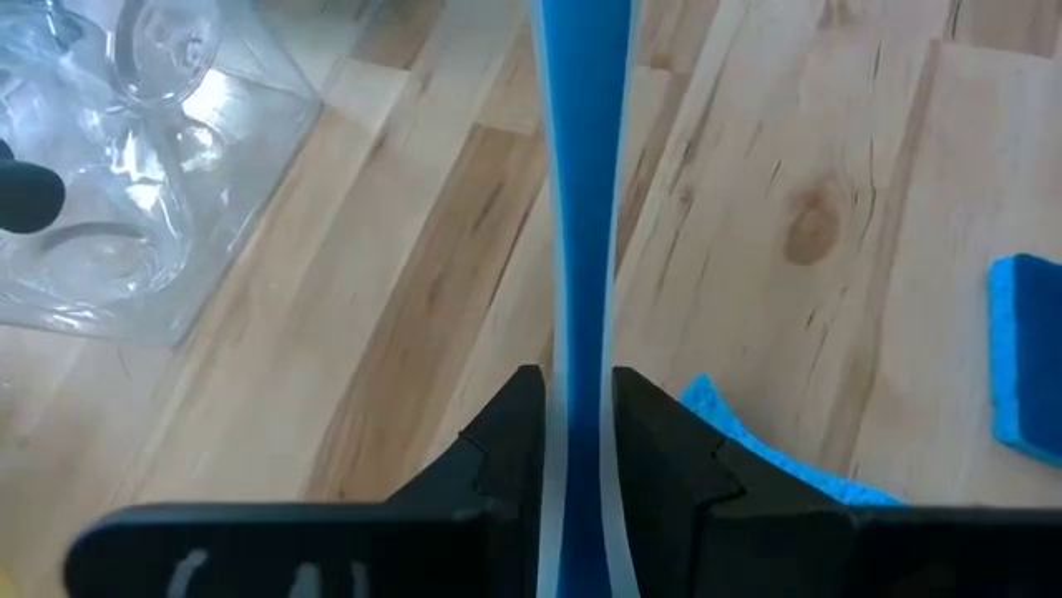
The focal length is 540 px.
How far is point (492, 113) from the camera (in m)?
0.251
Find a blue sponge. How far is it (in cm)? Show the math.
Location: (1023, 274)
Edge pixels: (1024, 254), (1024, 452)
Apparent size = 452 - 254 = 198 px
True size ≈ 6.6 cm
Depth = focal length * true size / apparent size = 540 * 6.6 / 198 = 18.0 cm
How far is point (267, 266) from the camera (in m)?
0.246
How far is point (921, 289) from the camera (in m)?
0.195
